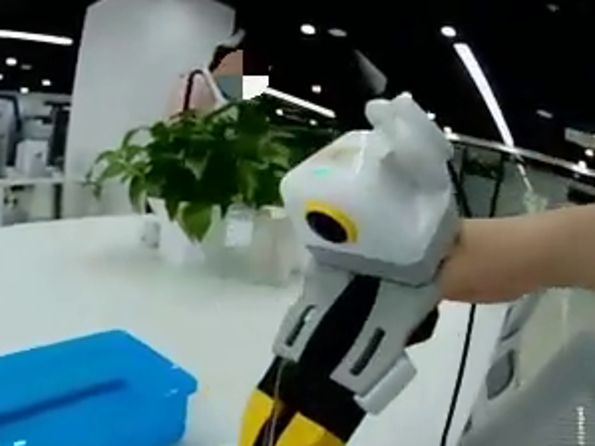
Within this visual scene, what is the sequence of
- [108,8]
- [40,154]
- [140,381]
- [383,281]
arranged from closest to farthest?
1. [383,281]
2. [140,381]
3. [40,154]
4. [108,8]

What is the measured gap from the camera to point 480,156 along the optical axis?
5312mm

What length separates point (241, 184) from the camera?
2.492ft

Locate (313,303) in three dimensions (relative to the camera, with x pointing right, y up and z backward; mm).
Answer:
(9, -46, -236)

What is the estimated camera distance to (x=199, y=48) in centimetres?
347.3

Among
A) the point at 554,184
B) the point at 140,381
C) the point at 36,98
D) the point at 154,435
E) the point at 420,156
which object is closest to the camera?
the point at 420,156

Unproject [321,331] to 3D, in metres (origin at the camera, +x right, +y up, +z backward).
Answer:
(0.014, -0.058, -0.223)

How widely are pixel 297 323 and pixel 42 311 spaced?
1.408 feet

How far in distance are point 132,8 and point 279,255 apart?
3.33m

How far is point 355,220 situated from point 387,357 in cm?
6.6

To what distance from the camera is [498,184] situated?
17.046 feet

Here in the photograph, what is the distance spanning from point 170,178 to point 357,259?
0.60m

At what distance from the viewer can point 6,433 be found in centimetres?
23.7

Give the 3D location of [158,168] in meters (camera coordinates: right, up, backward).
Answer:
(-0.253, 0.108, -0.746)

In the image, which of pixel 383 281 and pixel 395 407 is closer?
pixel 383 281

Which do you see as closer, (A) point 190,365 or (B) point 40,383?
(B) point 40,383

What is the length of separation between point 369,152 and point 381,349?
92mm

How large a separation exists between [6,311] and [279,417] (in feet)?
1.53

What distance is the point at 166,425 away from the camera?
0.912 ft

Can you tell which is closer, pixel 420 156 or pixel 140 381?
pixel 420 156

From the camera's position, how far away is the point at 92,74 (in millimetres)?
3367

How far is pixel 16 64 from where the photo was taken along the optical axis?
13.049 feet

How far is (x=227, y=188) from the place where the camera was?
2.491 ft
